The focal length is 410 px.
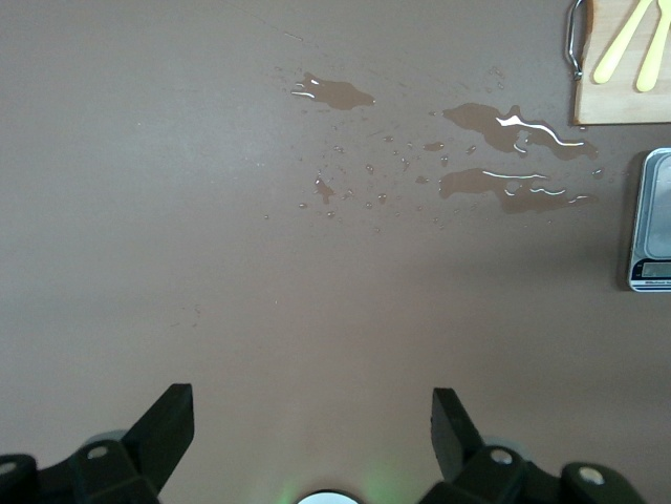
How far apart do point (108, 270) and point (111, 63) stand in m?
0.305

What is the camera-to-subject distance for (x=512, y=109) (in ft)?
1.836

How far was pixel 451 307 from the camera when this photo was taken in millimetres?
627

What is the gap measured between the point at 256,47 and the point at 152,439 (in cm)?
55.7

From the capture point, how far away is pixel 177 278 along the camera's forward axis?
0.636m

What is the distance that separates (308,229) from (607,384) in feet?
1.758

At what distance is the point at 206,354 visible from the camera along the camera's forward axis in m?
0.663

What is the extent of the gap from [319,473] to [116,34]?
29.59 inches

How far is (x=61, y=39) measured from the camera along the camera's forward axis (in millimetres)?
564

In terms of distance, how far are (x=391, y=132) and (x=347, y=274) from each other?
0.217 metres

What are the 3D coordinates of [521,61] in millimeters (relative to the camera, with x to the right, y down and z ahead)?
(247, -264, 545)

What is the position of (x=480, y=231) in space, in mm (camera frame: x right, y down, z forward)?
(210, -37, 600)

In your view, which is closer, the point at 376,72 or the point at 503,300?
the point at 376,72

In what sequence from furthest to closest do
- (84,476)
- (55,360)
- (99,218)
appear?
(55,360)
(99,218)
(84,476)

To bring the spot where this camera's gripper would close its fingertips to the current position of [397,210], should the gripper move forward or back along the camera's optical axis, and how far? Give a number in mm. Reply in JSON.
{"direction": "forward", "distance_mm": 434}

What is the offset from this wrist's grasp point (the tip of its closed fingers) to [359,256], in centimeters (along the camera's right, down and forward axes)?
(4.1, -6.2, 45.2)

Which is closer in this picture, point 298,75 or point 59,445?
point 298,75

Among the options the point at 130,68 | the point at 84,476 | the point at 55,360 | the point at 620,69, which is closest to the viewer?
the point at 84,476

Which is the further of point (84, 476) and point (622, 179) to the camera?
point (622, 179)

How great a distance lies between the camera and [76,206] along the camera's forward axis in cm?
61.7

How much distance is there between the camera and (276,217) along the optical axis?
0.608 metres

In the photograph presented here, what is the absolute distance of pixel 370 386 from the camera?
2.174 feet

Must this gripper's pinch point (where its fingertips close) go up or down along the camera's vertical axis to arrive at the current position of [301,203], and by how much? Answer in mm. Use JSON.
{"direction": "up", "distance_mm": 141}

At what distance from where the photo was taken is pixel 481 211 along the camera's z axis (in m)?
0.593

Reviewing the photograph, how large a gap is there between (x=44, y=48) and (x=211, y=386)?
0.558m

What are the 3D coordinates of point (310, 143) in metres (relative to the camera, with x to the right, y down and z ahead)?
(-0.040, -0.162, 0.582)

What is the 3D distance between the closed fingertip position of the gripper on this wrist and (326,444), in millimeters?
586
